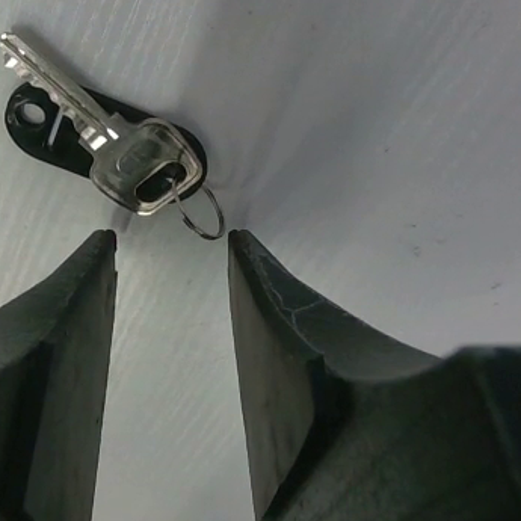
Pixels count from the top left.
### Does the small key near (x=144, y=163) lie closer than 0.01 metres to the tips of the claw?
no

